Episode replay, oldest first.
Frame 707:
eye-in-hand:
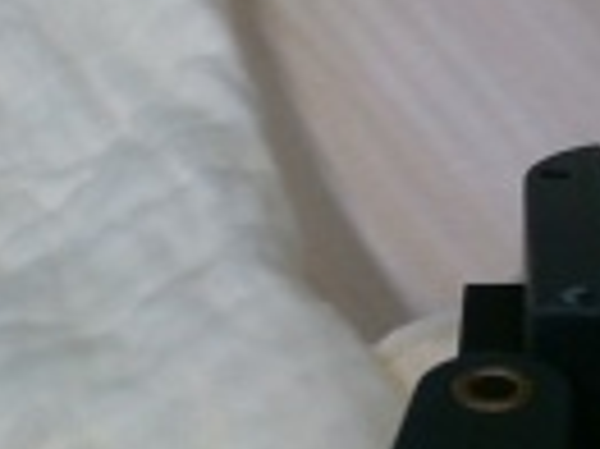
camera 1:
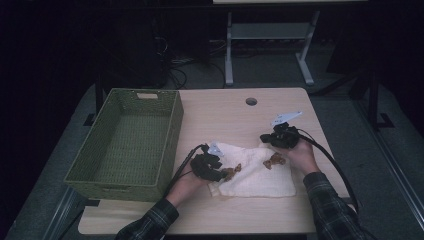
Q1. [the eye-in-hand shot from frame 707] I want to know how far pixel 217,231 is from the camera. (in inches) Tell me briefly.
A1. Pixel 217,231 lies at roughly 6 in from the camera.

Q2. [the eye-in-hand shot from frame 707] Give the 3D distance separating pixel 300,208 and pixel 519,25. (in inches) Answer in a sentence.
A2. Measured point to point, pixel 300,208 and pixel 519,25 are 2 in apart.

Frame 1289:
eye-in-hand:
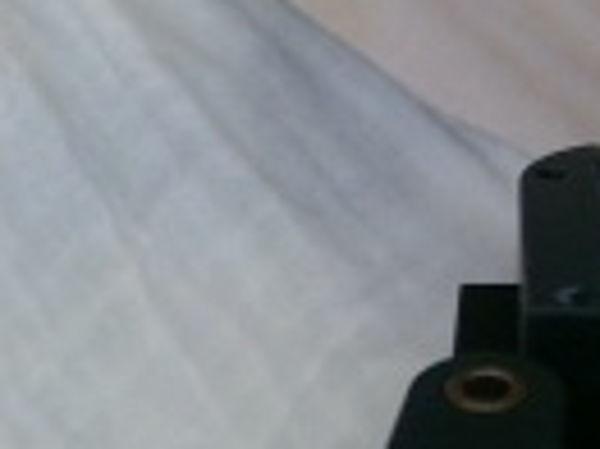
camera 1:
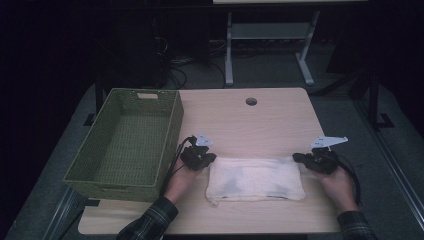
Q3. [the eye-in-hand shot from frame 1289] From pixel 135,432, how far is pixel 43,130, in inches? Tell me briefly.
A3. From pixel 135,432 to pixel 43,130 it is 2 in.

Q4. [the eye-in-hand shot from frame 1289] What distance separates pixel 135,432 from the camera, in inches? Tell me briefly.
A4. The depth of pixel 135,432 is 6 in.

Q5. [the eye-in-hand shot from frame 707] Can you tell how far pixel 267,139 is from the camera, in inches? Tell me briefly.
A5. The scene depth at pixel 267,139 is 7 in.

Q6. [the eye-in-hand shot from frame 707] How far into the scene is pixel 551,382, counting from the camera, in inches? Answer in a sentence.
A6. Seen from the camera, pixel 551,382 lies at a depth of 3 in.

